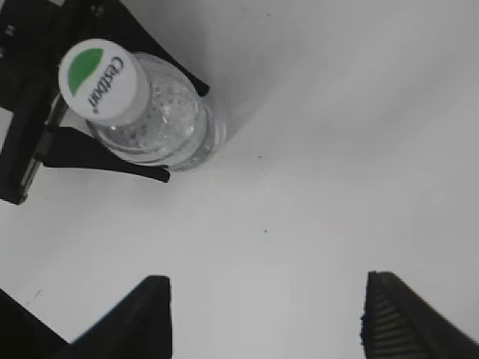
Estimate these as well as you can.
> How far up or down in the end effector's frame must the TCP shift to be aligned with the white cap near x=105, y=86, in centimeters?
up by 4.2 cm
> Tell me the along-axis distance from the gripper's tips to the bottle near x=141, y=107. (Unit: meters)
0.096 m
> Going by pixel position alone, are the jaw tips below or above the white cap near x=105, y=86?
below
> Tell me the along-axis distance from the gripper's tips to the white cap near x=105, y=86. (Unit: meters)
0.086 m
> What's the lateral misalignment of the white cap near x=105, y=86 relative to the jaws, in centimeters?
left by 6.2 cm
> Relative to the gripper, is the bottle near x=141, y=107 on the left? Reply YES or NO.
YES
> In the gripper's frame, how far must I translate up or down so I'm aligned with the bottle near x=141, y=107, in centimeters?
up by 3.2 cm
